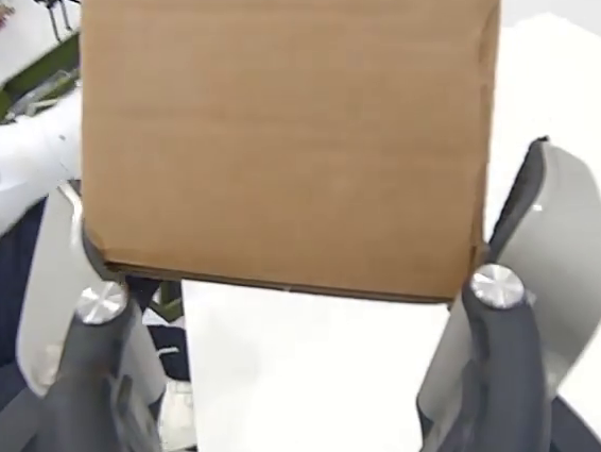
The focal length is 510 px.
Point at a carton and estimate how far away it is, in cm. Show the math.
Position in the image: (288, 73)
Endpoints: (83, 62), (495, 71)
Size in the image = √((495 - 83)² + (71 - 62)²) = 412 px
Real size ≈ 7.8 cm
Depth = focal length × real size / size in the image = 510 × 7.8 / 412 = 9.7 cm
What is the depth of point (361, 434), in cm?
42.4
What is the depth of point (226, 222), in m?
0.10
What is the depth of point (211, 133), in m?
0.10
